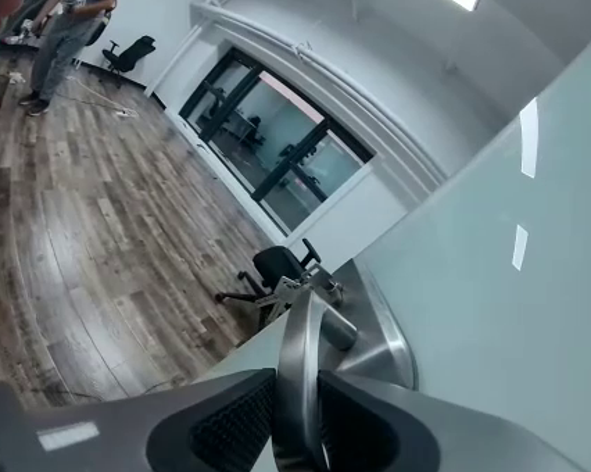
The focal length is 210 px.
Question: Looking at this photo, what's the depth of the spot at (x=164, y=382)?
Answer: About 0.75 metres.

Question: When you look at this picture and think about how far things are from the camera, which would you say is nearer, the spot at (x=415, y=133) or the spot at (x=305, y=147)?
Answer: The spot at (x=415, y=133).

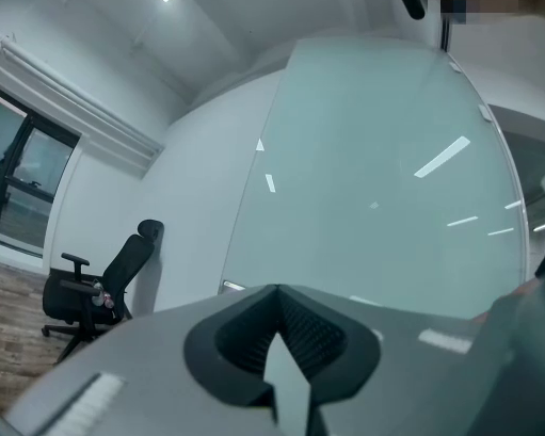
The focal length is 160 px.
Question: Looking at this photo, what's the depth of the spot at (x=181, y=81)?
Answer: About 1.98 metres.

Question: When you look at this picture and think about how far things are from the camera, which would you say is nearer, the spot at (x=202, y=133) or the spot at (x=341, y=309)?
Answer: The spot at (x=341, y=309).

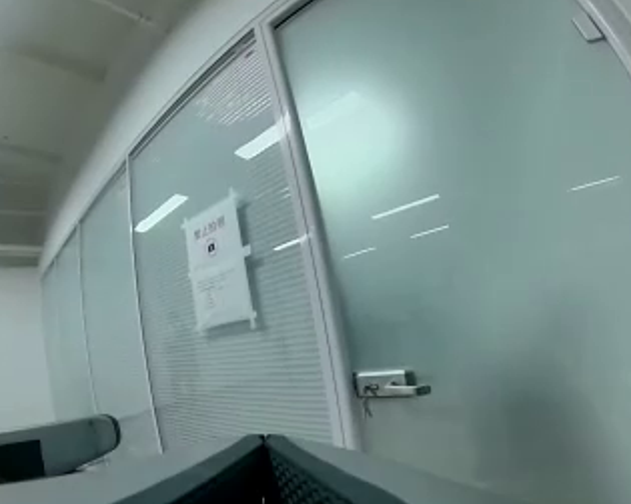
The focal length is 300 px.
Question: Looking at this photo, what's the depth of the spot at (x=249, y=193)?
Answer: About 0.97 metres.

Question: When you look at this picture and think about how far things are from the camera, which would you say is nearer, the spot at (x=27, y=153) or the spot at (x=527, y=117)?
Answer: The spot at (x=527, y=117).

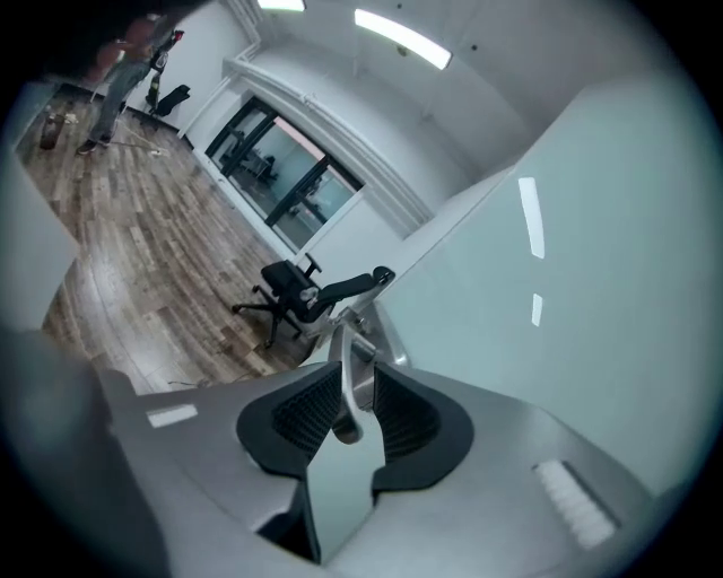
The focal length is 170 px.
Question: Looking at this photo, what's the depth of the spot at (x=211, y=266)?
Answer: About 1.24 metres.

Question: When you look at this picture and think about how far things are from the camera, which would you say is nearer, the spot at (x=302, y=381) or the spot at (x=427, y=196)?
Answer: The spot at (x=302, y=381).

